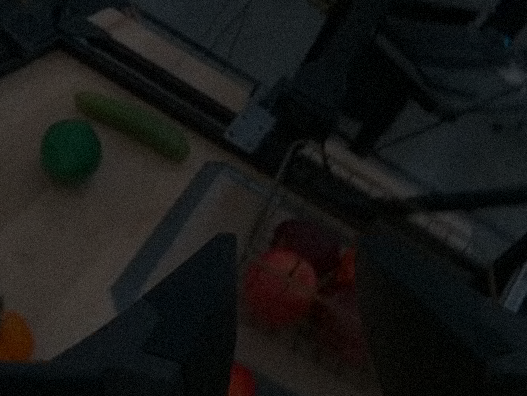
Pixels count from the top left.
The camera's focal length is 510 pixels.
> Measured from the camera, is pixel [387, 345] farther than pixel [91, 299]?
nope
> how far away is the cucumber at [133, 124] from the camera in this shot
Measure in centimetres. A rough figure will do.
66 cm
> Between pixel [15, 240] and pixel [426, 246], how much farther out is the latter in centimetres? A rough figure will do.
27 cm
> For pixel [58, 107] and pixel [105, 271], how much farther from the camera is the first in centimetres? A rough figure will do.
12 cm
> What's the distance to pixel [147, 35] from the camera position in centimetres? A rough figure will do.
86 cm
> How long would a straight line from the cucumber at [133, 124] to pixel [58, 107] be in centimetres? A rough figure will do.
10 cm
